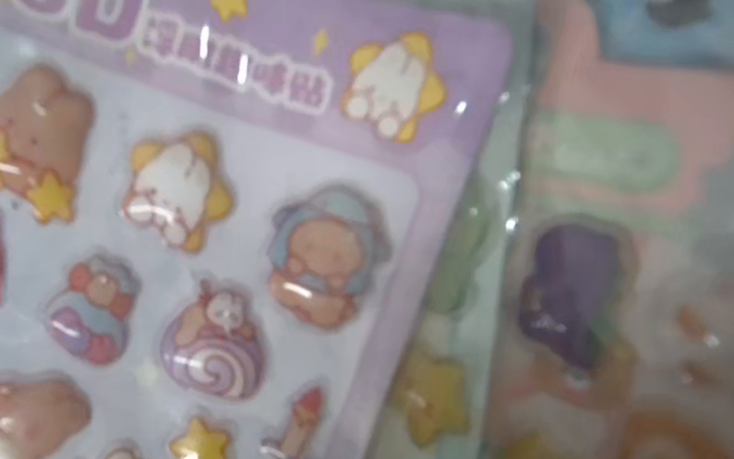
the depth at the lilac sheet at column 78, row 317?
about 8.6 centimeters
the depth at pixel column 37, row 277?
about 8.6 centimeters
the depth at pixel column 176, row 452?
about 8.8 centimeters
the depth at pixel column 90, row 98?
about 8.7 centimeters
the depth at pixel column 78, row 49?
about 8.7 centimeters
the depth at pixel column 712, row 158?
about 8.6 centimeters
